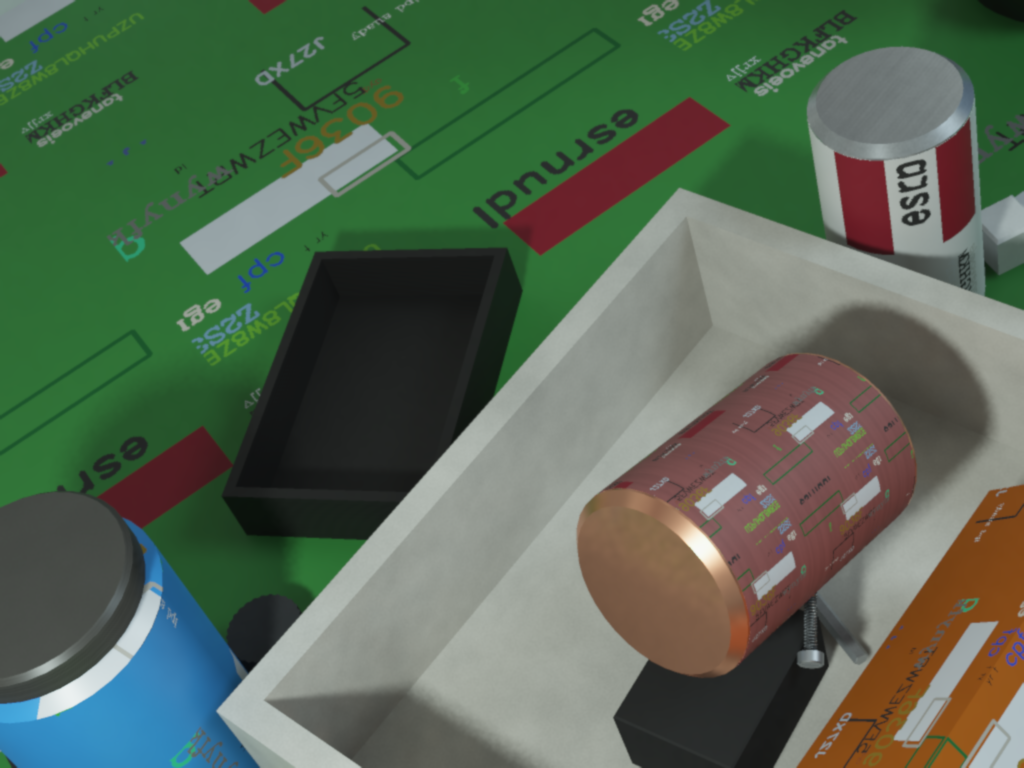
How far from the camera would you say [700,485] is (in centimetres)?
54.5

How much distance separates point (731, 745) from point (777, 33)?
0.45 meters

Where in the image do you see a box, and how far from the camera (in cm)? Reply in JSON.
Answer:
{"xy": [722, 708], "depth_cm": 60.1}

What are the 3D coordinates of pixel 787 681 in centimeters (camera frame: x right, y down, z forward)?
(10.1, 10.9, 60.7)

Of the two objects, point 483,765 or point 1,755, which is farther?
point 1,755

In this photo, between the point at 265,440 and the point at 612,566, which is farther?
the point at 265,440

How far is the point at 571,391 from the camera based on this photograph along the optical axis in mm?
698

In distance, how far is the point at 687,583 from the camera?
0.54m

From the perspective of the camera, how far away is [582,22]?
0.95 m

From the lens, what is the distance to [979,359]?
25.86 inches

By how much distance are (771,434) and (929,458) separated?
155 millimetres

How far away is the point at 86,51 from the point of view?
1055 mm

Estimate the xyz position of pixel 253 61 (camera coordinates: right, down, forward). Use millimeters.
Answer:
(-156, -195, 1002)

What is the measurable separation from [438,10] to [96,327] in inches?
11.10

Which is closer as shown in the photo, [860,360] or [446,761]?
[446,761]

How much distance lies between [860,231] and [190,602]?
30.9 cm

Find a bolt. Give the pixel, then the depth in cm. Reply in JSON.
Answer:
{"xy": [810, 637], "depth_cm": 60.7}

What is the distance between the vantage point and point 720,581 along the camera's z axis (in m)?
0.53

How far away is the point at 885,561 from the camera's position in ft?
2.19
